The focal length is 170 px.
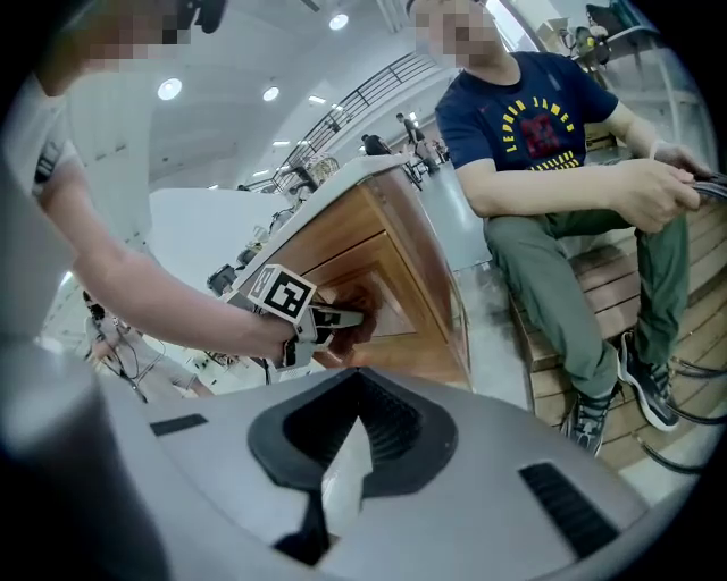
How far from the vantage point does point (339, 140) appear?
451.2cm

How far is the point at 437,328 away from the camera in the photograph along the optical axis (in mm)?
308

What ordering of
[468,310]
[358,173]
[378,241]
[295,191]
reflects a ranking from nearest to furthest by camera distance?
[358,173], [378,241], [295,191], [468,310]

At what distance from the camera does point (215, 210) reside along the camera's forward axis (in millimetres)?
3116

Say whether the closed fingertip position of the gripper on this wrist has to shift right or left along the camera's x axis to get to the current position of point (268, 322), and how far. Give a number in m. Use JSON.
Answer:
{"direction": "left", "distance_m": 0.134}

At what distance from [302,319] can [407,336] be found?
0.736 ft

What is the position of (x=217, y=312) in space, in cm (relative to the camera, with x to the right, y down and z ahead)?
(-20.5, 3.4, 20.0)

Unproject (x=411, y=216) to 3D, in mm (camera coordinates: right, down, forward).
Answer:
(95, -139, 308)

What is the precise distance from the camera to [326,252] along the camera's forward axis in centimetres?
28.0

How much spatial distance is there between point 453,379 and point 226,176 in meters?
6.895

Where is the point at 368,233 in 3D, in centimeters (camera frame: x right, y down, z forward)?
(0.9, -7.7, 23.1)

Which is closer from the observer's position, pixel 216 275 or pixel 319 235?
pixel 319 235

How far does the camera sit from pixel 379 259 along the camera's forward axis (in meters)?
0.252

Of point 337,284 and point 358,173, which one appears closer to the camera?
point 358,173

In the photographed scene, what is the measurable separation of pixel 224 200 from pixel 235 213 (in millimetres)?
524

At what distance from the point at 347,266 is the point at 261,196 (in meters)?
5.633

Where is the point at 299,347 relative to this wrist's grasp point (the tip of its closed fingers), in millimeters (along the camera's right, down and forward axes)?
(-97, 45, 160)

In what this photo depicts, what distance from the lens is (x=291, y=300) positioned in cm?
24.0

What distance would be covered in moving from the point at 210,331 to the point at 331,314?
0.618 ft

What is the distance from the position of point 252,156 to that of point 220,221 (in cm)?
305.9

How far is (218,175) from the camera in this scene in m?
3.754

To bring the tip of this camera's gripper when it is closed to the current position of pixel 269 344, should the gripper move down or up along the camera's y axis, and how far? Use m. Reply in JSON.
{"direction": "down", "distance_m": 0.034}

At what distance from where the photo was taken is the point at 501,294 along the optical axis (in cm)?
60.3

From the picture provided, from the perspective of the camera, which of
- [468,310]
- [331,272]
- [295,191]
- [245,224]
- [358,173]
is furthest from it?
[245,224]

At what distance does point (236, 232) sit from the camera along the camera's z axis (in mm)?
3394

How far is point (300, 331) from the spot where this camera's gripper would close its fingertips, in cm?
16.9

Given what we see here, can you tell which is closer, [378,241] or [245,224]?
[378,241]
